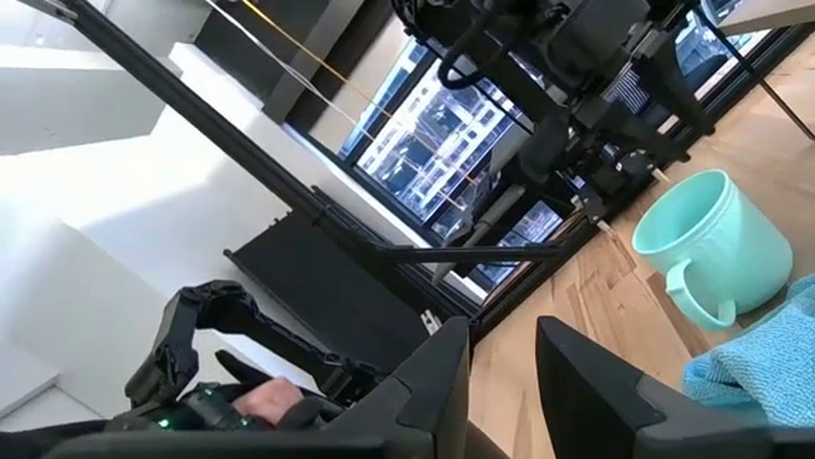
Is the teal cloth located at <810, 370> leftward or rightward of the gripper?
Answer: Right
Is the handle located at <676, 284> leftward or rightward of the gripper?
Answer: Right
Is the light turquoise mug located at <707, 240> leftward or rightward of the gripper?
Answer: Right
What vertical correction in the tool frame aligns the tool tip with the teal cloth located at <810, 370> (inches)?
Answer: 2.8 in down
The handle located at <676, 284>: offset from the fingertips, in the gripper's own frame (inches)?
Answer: 5.8 in right, 3.2 in down, 8.4 in forward
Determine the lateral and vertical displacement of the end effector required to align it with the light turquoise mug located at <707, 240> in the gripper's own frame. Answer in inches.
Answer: 6.5 in right, 1.9 in down
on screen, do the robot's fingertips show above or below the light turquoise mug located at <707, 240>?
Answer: Below
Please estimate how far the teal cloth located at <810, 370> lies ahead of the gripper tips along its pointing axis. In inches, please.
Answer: About 3.4 in
